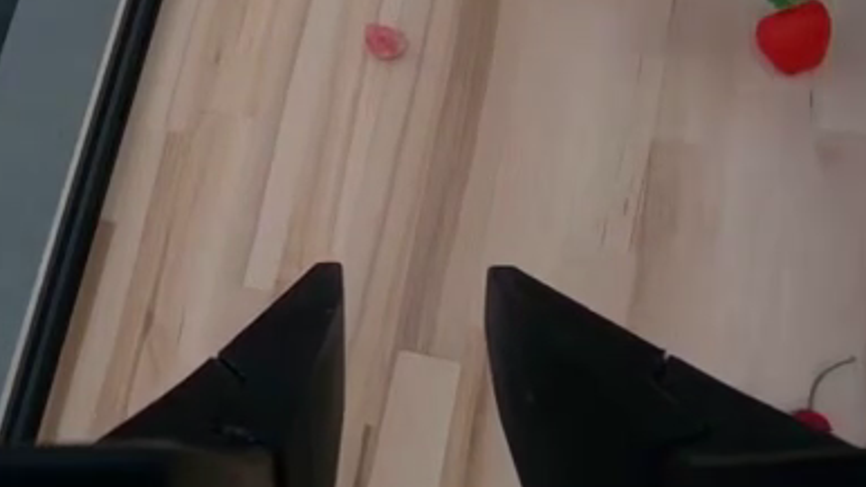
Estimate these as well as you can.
Q1. Is the strawberry at (795, 28) leftward or rightward of the gripper?
a: left b: right
A1. b

Q2. how far is the strawberry at (795, 28) in front of gripper along the direction its pointing
a: 16.1 centimetres b: 33.7 centimetres
A2. b

